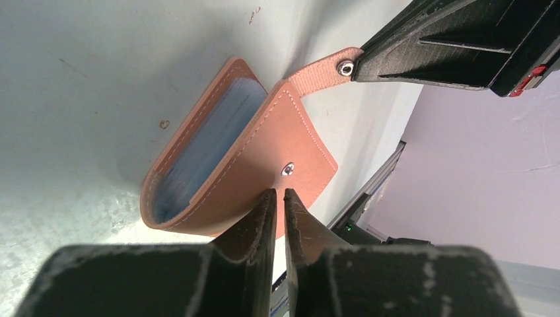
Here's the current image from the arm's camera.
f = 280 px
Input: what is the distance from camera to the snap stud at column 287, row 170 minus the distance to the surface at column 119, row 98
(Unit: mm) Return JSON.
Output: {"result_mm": 56}
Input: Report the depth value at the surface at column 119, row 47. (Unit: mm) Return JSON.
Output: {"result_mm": 82}
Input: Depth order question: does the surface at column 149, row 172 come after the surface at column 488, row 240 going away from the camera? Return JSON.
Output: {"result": false}
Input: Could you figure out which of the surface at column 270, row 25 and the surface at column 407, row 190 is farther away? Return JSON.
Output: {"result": "surface at column 407, row 190"}
